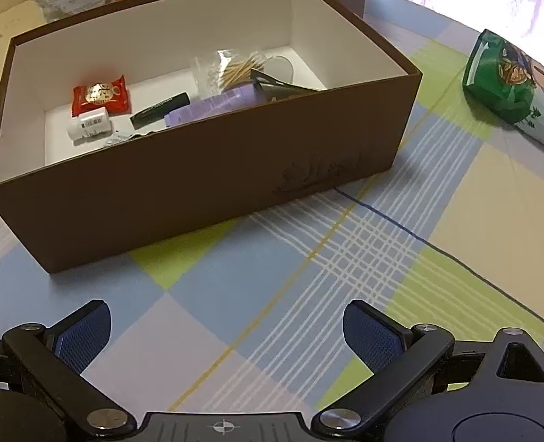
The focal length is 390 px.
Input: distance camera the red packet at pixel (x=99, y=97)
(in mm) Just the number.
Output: 410
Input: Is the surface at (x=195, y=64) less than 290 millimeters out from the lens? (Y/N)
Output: N.
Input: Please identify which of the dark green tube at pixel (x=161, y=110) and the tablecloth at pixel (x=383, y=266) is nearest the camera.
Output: tablecloth
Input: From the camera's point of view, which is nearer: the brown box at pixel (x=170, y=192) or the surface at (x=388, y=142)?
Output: brown box at pixel (x=170, y=192)
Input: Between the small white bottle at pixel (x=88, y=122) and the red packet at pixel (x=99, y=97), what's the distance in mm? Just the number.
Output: 44
